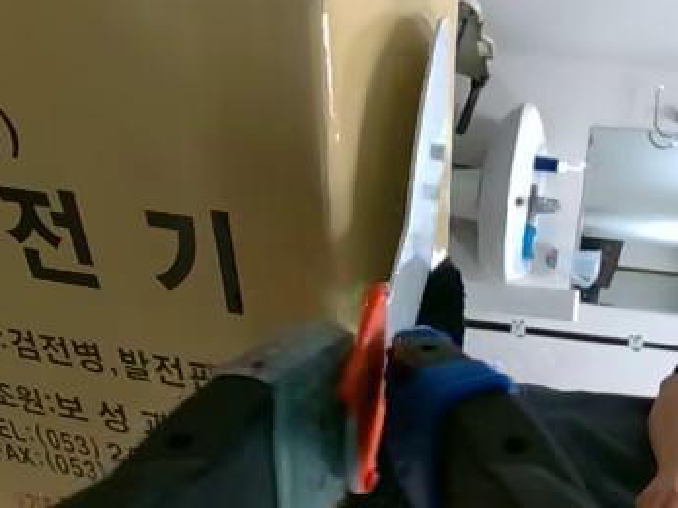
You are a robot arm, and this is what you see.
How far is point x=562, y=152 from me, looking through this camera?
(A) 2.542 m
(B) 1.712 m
A

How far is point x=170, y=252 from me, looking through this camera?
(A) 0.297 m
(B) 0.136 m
B

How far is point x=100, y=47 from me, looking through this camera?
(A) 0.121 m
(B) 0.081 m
A

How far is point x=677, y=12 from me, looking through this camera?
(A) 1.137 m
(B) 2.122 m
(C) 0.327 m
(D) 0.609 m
B

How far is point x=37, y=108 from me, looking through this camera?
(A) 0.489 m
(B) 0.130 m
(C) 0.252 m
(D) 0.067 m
B

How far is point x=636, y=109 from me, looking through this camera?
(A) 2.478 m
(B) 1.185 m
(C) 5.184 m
A

